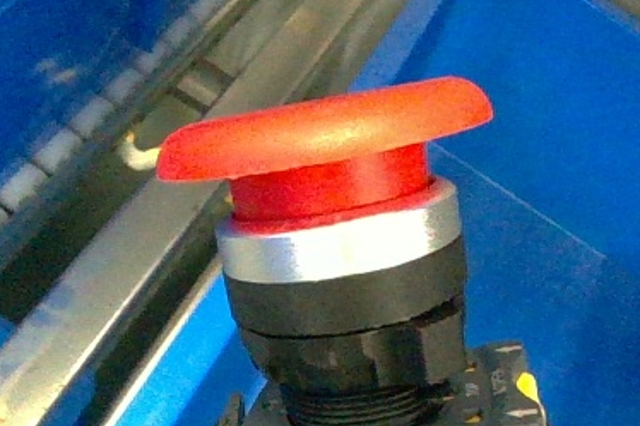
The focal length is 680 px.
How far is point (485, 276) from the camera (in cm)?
50.9
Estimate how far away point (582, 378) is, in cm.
49.8
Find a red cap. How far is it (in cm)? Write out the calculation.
Pixel: (329, 156)
Endpoints: (317, 101), (338, 214)
Span in the image = √((338 − 317)² + (214 − 101)²) = 115 px
Physical span ≈ 1.2 cm
Depth = focal length × physical span / span in the image = 680 × 1.2 / 115 = 7.1 cm
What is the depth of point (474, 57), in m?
0.476
